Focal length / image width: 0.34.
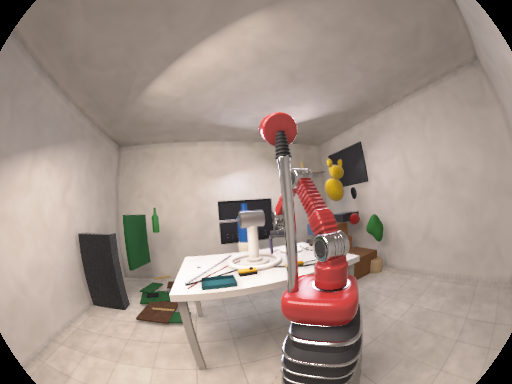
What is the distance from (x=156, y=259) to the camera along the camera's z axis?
2749 millimetres

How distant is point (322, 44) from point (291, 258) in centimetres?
173.2

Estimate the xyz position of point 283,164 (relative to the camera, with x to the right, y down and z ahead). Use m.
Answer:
(0.112, -0.112, 0.708)

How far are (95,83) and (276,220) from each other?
2310mm

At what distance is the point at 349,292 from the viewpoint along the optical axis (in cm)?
55.8

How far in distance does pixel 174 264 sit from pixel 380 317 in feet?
10.622

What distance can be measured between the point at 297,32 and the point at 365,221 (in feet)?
10.018

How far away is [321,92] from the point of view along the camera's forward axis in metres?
1.907

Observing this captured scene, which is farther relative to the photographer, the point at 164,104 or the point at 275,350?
the point at 164,104

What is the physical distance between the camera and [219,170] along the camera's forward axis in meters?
3.289

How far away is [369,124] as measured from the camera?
8.190 feet

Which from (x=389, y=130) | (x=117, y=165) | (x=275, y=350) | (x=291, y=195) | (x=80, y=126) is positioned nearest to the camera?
(x=291, y=195)

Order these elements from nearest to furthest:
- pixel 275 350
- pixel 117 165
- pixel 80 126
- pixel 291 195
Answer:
pixel 291 195 → pixel 275 350 → pixel 80 126 → pixel 117 165

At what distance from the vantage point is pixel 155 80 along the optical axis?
1.387 meters

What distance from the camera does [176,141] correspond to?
306.7 centimetres

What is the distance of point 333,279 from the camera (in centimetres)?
60.5

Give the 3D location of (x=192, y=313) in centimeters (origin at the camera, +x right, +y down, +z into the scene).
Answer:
(-75.5, 144.4, 165.2)

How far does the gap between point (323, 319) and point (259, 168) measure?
3163 mm

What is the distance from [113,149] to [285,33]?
10.846ft

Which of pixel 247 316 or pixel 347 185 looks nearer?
pixel 247 316

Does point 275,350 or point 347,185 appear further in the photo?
point 347,185

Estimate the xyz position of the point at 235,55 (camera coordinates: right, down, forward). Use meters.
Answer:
(-0.189, -1.259, 1.278)

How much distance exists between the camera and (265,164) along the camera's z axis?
3.567m
